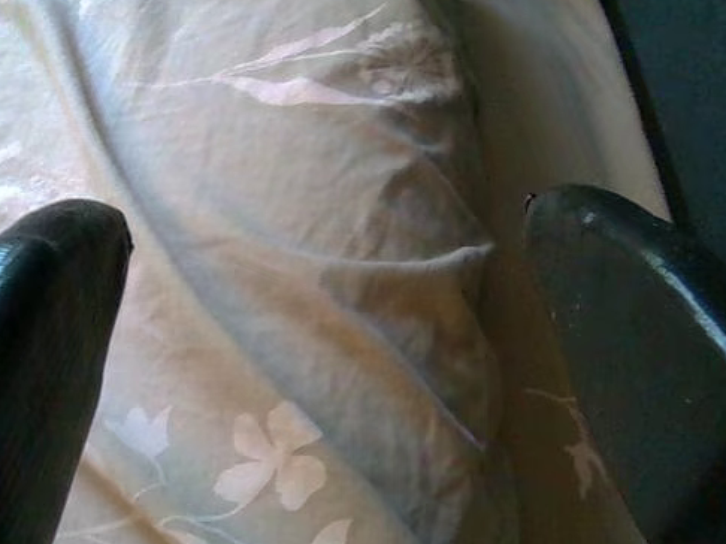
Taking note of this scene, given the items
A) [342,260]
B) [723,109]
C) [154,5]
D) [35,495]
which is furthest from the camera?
[154,5]

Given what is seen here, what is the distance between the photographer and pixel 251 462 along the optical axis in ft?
0.65

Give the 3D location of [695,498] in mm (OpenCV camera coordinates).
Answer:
(36, 24, 66)

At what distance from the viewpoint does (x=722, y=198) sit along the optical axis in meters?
0.33

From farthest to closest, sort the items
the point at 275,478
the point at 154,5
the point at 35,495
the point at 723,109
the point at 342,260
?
the point at 154,5 → the point at 723,109 → the point at 342,260 → the point at 275,478 → the point at 35,495

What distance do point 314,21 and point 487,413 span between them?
226 millimetres

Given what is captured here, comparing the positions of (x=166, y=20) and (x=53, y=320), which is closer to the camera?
(x=53, y=320)

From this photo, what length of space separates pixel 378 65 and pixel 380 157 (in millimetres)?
62

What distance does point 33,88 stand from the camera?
1.181 feet

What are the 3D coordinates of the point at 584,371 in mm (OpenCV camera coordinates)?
(32, 14, 87)

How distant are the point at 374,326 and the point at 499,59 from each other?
329mm

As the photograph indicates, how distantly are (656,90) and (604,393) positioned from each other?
381mm

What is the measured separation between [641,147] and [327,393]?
0.32 metres

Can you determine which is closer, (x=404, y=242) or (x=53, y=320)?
(x=53, y=320)

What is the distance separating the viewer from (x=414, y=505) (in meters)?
0.20

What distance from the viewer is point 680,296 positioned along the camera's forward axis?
0.216 feet

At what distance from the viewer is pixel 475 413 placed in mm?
238

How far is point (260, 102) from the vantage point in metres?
0.30

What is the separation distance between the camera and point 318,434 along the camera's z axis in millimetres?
195

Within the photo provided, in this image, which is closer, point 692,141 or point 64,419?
point 64,419

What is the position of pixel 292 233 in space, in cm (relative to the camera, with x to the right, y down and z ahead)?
(-3.0, -1.6, 25.1)

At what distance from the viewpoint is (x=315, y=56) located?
1.029 ft

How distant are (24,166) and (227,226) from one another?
0.15 m
